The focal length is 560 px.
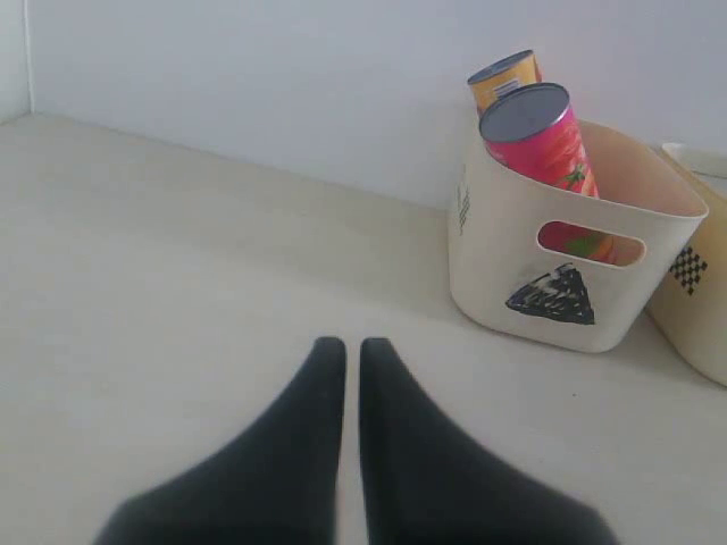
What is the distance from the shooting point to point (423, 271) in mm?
538

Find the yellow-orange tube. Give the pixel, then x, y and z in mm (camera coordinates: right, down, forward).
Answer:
[501,77], at (111, -134, 443)

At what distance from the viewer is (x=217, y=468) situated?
6.7 cm

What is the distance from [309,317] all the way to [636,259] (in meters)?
0.245

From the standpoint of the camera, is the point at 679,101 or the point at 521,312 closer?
the point at 521,312

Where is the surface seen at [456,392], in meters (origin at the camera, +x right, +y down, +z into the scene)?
(0.068, 0.104, 0.401)

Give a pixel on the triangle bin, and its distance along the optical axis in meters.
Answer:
(568, 273), 0.408 meters

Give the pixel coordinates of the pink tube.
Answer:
(545, 137)

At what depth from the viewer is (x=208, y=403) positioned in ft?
1.149

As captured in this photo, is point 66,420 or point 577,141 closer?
point 66,420

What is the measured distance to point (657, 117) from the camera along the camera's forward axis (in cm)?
57.8

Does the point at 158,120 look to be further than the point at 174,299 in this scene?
Yes

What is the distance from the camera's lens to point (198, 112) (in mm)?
643

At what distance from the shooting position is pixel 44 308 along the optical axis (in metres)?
0.396

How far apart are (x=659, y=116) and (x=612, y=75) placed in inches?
2.70

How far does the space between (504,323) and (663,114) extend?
29.8 cm

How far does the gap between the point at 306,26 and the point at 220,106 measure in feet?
0.446

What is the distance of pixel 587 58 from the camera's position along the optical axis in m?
0.554

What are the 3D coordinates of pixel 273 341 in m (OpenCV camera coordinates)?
(-0.065, 0.069, 0.412)

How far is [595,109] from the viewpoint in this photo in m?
0.582
